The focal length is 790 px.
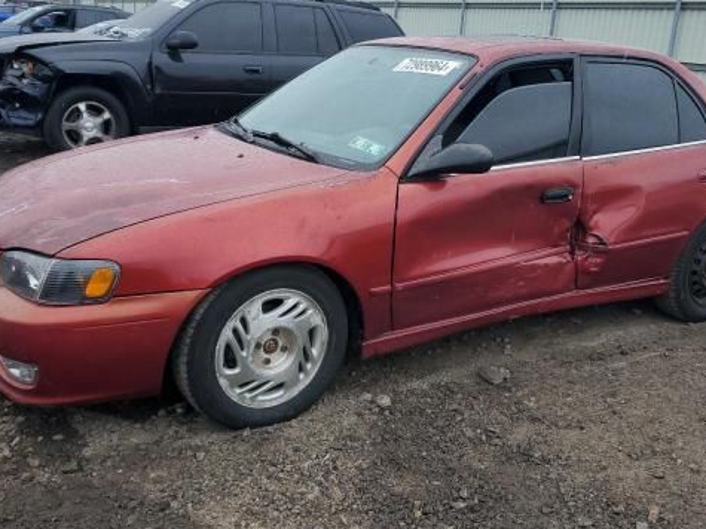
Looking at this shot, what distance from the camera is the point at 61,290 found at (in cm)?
273

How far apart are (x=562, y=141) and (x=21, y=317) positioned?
2.54 m

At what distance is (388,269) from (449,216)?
376 mm

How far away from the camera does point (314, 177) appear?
10.6 feet

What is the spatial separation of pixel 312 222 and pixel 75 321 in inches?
36.8

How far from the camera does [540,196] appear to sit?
3.68 m

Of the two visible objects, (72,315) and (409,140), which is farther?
(409,140)

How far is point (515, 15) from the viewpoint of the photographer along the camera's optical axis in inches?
656

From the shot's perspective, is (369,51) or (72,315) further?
(369,51)

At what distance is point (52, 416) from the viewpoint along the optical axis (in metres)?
3.13

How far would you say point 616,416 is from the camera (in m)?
3.44

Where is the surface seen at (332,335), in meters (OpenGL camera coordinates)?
(-0.08, -0.29, -3.22)

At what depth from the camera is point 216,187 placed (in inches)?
122

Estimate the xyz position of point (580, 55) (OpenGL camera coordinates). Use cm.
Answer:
(117, 107, -397)

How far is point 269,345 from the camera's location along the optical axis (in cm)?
310

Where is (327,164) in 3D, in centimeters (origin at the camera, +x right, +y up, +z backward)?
(-11, 43, -339)

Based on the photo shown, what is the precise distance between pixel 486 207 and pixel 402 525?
1481 millimetres

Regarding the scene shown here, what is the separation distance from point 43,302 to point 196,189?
712mm

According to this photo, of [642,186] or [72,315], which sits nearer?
[72,315]

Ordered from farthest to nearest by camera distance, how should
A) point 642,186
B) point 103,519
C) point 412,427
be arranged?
point 642,186
point 412,427
point 103,519

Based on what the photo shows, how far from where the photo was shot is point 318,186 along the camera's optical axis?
3.15 meters

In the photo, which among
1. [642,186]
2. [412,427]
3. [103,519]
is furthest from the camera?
[642,186]

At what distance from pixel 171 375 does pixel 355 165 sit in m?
1.15
